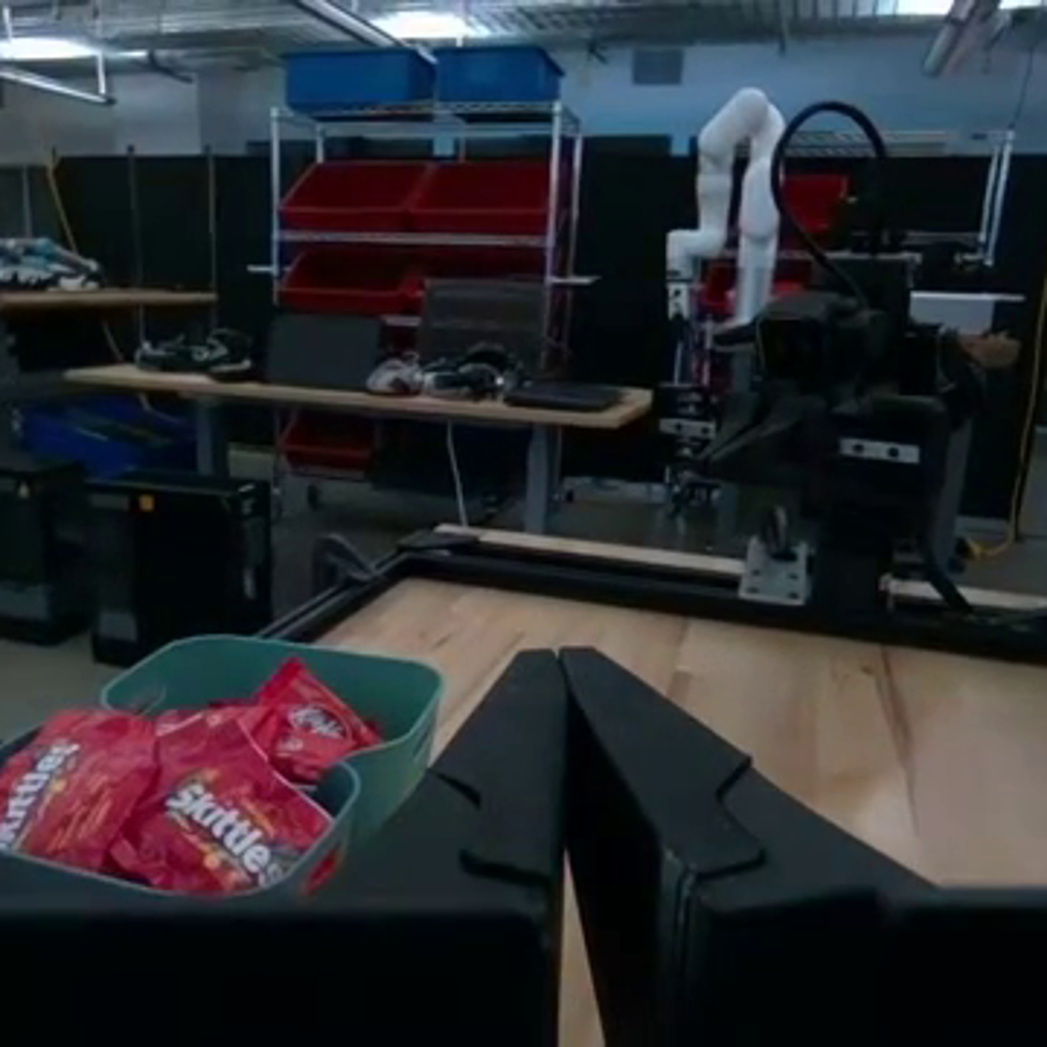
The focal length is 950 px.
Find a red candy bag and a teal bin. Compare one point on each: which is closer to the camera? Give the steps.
Red candy bag: at (219, 833), depth ~ 34.5 cm
Teal bin: at (202, 670), depth ~ 50.6 cm
Compare the depths: 34.5 < 50.6
Answer: red candy bag
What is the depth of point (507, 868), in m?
0.060
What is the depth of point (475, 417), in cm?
256.8
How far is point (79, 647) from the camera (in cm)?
273.1
